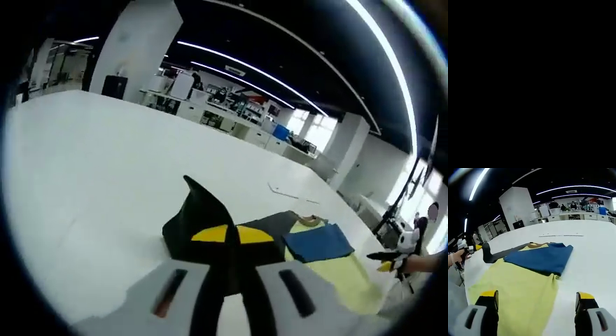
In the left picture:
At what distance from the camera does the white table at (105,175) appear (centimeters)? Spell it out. twenty-two centimetres
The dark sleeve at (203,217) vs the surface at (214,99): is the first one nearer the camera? yes
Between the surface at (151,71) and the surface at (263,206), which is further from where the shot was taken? the surface at (151,71)
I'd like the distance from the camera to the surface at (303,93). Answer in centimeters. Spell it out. four hundred thirty-eight centimetres
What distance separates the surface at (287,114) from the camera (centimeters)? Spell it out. six hundred seventeen centimetres
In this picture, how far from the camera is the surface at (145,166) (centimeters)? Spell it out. thirty-one centimetres
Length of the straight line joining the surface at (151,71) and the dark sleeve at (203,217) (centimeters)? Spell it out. two hundred eighty-nine centimetres
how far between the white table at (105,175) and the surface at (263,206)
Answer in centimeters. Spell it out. thirty-eight centimetres
